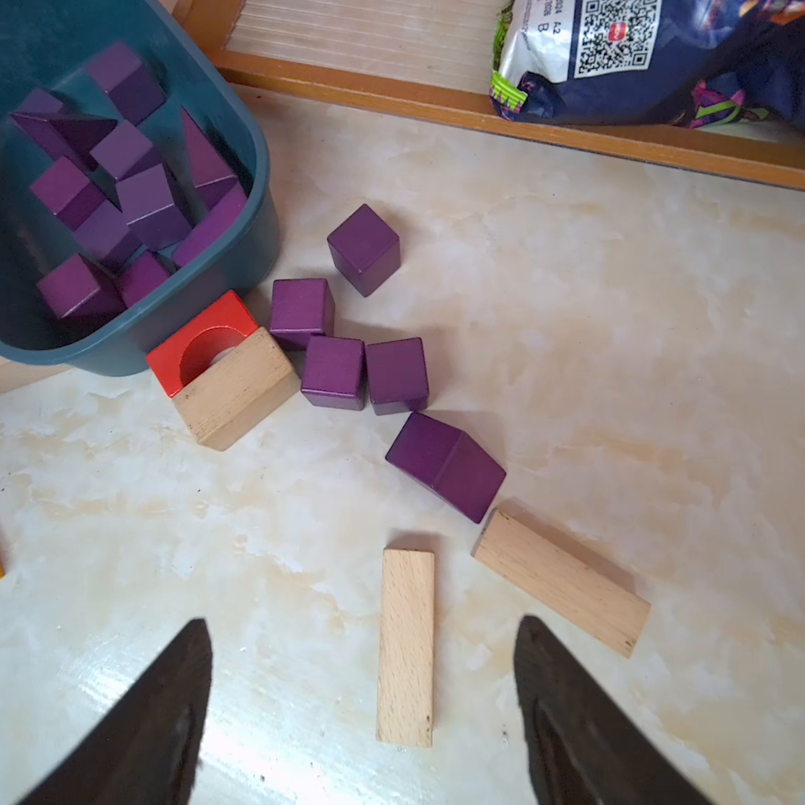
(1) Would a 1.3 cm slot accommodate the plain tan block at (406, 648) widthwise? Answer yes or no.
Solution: No.
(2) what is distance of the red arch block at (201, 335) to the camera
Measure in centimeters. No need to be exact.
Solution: About 24 cm.
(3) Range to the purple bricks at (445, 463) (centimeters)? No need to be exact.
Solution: About 21 cm.
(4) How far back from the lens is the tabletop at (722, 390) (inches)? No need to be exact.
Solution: About 9 in.
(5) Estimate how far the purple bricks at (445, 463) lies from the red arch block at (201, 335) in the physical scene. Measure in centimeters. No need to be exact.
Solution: About 14 cm.
